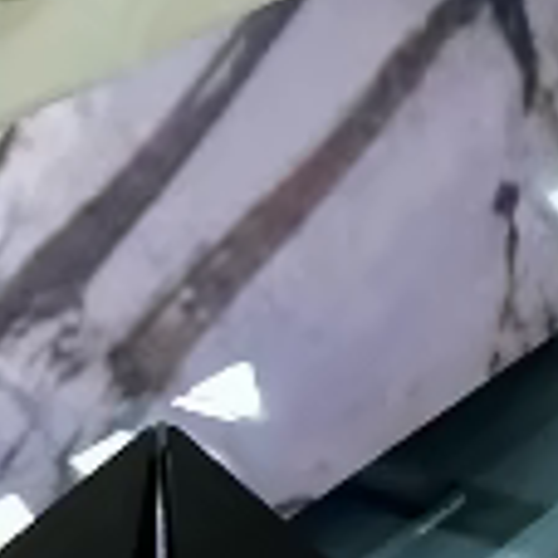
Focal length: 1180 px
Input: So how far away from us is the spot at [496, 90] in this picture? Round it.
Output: 41 cm
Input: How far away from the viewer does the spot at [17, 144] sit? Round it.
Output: 29 cm
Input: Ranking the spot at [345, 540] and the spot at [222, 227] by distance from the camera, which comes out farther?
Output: the spot at [345, 540]
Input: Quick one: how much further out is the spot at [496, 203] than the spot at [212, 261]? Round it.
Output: 8 cm
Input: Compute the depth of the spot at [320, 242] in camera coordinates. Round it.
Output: 38 cm
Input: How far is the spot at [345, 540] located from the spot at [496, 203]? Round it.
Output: 14 cm
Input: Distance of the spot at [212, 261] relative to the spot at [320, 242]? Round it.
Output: 4 cm
